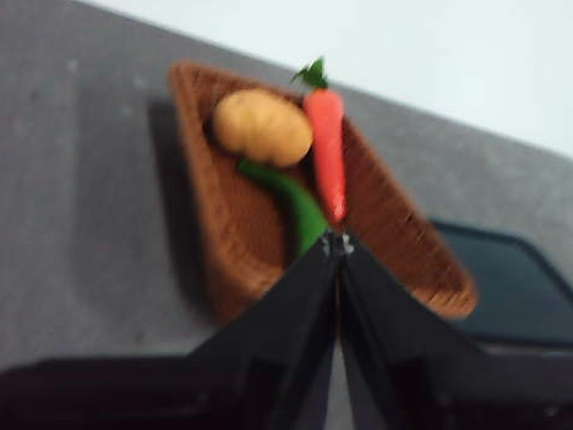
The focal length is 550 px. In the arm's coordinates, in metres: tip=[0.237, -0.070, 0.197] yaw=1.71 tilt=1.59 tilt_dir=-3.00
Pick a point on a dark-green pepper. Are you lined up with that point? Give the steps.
Dark-green pepper: at (293, 201)
Going straight down, the gripper lands: below the picture
Offset right in the picture ≈ 0.022 m
Offset up in the picture ≈ 0.286 m
Picture right, in the arm's axes = (cos(yaw), sin(yaw)) = (cos(1.71), sin(1.71)) = (-0.139, 0.990)
Picture up, in the arm's axes = (-sin(yaw), cos(yaw)) = (-0.990, -0.139)
Move = offset right × picture right + offset up × picture up = 0.022 × (-0.139, 0.990) + 0.286 × (-0.990, -0.139) = (-0.286, -0.018) m
Target = tip + move = (0.237, -0.070) + (-0.286, -0.018) = (-0.049, -0.088) m
Length of the move = √((-0.286)² + (-0.018)²) = 0.287 m
Lined up (within 0.02 m)? 0.287 ≥ 0.02, so no
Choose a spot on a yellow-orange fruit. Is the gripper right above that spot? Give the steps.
Yellow-orange fruit: at (260, 125)
Going straight down, the gripper lands: below the picture
Offset right in the picture ≈ -0.026 m
Offset up in the picture ≈ 0.340 m
Picture right, in the arm's axes = (cos(yaw), sin(yaw)) = (cos(1.71), sin(1.71)) = (-0.139, 0.990)
Picture up, in the arm's axes = (-sin(yaw), cos(yaw)) = (-0.990, -0.139)
Move = offset right × picture right + offset up × picture up = -0.026 × (-0.139, 0.990) + 0.340 × (-0.990, -0.139) = (-0.333, -0.073) m
Target = tip + move = (0.237, -0.070) + (-0.333, -0.073) = (-0.096, -0.143) m
Length of the move = √((-0.333)² + (-0.073)²) = 0.341 m
Lined up (within 0.02 m)? 0.341 ≥ 0.02, so no
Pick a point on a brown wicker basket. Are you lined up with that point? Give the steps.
Brown wicker basket: at (391, 223)
Going straight down, the gripper lands: below the picture
Offset right in the picture ≈ 0.104 m
Offset up in the picture ≈ 0.292 m
Picture right, in the arm's axes = (cos(yaw), sin(yaw)) = (cos(1.71), sin(1.71)) = (-0.139, 0.990)
Picture up, in the arm's axes = (-sin(yaw), cos(yaw)) = (-0.990, -0.139)
Move = offset right × picture right + offset up × picture up = 0.104 × (-0.139, 0.990) + 0.292 × (-0.990, -0.139) = (-0.304, 0.062) m
Target = tip + move = (0.237, -0.070) + (-0.304, 0.062) = (-0.067, -0.008) m
Length of the move = √((-0.304)² + 0.062²) = 0.310 m
Lined up (within 0.02 m)? 0.310 ≥ 0.02, so no
